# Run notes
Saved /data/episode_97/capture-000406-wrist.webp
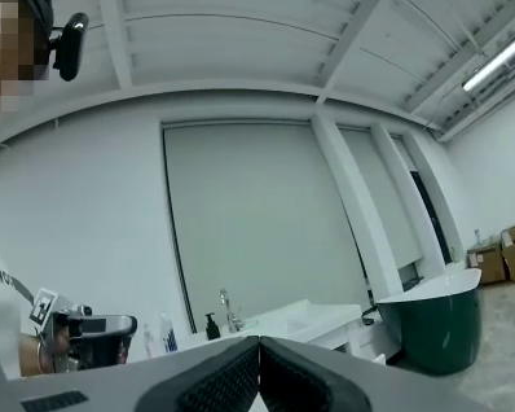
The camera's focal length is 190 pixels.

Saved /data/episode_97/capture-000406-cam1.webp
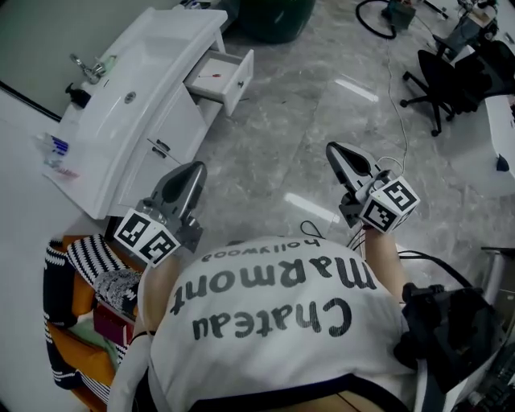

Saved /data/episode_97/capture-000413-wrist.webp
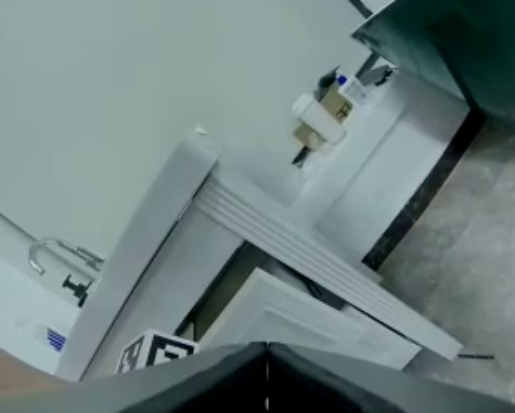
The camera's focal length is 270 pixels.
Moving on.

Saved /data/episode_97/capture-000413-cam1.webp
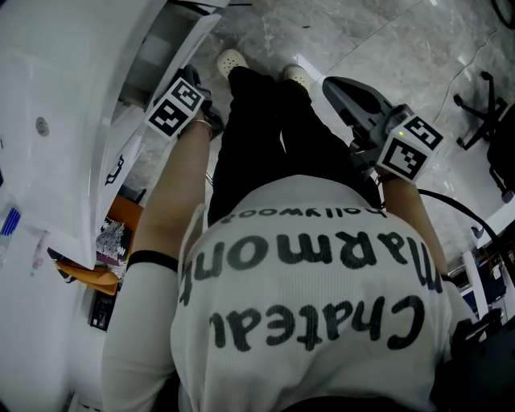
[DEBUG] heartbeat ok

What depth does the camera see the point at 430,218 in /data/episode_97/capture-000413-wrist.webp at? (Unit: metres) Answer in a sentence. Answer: The distance from the camera to the point at 430,218 in /data/episode_97/capture-000413-wrist.webp is 0.86 meters.
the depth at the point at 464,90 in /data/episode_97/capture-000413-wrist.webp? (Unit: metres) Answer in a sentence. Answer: The point at 464,90 in /data/episode_97/capture-000413-wrist.webp lies at roughly 0.50 meters from the camera.
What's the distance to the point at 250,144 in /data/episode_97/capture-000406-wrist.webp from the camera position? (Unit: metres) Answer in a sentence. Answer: The z-distance from the camera to the point at 250,144 in /data/episode_97/capture-000406-wrist.webp is 1.73 meters.
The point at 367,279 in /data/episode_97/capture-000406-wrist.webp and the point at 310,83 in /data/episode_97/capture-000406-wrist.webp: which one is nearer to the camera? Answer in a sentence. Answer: Of the point at 367,279 in /data/episode_97/capture-000406-wrist.webp and the point at 310,83 in /data/episode_97/capture-000406-wrist.webp, the lower depth value goes to the point at 367,279 in /data/episode_97/capture-000406-wrist.webp.
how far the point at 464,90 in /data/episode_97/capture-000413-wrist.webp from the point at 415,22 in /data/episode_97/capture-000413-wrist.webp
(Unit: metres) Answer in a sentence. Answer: The point at 415,22 in /data/episode_97/capture-000413-wrist.webp lies at a distance from the point at 464,90 in /data/episode_97/capture-000413-wrist.webp of about 0.26 meters.
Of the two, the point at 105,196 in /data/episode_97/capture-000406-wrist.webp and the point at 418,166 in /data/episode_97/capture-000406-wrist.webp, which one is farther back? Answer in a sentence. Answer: Seen from the camera, of the point at 105,196 in /data/episode_97/capture-000406-wrist.webp and the point at 418,166 in /data/episode_97/capture-000406-wrist.webp the further one is the point at 418,166 in /data/episode_97/capture-000406-wrist.webp.
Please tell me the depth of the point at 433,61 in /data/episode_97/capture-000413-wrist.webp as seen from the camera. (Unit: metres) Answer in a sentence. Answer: Relative to the camera, the point at 433,61 in /data/episode_97/capture-000413-wrist.webp sits at a depth of 0.45 meters.
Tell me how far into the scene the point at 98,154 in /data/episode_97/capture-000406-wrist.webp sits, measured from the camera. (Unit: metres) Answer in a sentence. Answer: From the lens, the point at 98,154 in /data/episode_97/capture-000406-wrist.webp is about 1.23 meters away.
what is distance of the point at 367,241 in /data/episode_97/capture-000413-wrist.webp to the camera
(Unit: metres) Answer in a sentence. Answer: The point at 367,241 in /data/episode_97/capture-000413-wrist.webp lies at roughly 0.91 meters from the camera.
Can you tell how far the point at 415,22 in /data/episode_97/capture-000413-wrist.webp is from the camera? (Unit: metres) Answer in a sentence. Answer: From the lens, the point at 415,22 in /data/episode_97/capture-000413-wrist.webp is about 0.36 meters away.
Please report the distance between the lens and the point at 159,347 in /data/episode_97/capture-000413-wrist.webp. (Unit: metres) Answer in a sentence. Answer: From the lens, the point at 159,347 in /data/episode_97/capture-000413-wrist.webp is about 0.28 meters away.
